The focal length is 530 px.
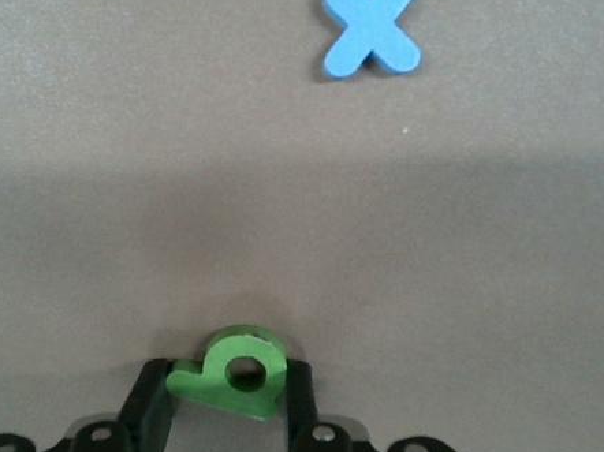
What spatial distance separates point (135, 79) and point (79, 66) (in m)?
0.015

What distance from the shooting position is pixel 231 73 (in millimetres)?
140

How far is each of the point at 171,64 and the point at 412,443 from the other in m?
0.109

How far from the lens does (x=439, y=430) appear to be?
163mm

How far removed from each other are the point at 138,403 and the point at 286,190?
0.223ft

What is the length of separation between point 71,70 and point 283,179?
0.211 ft

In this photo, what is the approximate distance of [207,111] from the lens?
14.1 centimetres

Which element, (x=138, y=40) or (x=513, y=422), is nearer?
(x=138, y=40)

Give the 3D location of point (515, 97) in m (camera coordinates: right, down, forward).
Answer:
(0.057, -0.035, 0.147)

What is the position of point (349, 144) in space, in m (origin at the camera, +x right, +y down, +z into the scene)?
(0.013, -0.022, 0.146)

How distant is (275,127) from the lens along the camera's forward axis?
143 mm

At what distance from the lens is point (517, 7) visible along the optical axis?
0.467 ft

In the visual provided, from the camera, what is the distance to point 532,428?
6.49 inches

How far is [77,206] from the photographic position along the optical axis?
14.3cm

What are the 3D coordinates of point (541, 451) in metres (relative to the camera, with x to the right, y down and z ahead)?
(0.072, 0.068, 0.167)

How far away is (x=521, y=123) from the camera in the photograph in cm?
14.8

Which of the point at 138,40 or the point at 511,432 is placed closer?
the point at 138,40

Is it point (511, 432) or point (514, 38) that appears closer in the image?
point (514, 38)

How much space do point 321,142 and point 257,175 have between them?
0.065 ft

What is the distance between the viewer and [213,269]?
0.149 m
